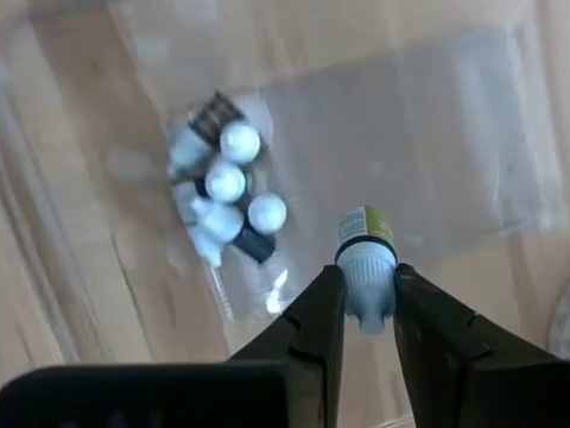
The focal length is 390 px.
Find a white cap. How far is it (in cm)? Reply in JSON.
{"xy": [268, 206], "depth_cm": 19.3}
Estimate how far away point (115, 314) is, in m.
0.217
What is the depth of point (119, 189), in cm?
20.9
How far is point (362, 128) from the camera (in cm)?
22.0
